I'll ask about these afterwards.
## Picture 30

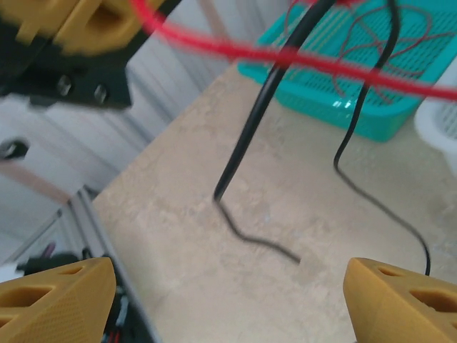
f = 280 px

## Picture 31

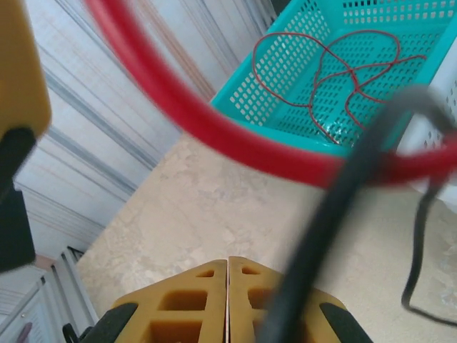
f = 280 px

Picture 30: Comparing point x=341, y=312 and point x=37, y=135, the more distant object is point x=37, y=135.
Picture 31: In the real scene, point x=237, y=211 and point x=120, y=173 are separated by 12.8 in, point to point.
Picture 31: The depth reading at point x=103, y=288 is 18.9 in.
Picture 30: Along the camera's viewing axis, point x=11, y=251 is 24.0 in out.
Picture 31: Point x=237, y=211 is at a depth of 16.8 in.
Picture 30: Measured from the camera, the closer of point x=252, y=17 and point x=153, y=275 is point x=153, y=275.
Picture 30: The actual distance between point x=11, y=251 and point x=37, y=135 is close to 10.9 in.
